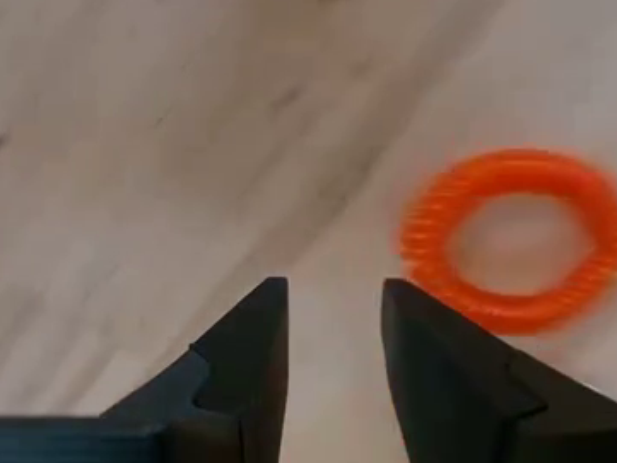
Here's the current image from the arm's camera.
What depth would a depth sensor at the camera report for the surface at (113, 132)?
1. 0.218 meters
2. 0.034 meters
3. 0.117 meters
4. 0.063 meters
3. 0.117 meters
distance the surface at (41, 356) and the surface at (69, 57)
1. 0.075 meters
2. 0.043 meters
1. 0.075 meters
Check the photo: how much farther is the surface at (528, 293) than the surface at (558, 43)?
0.022 meters
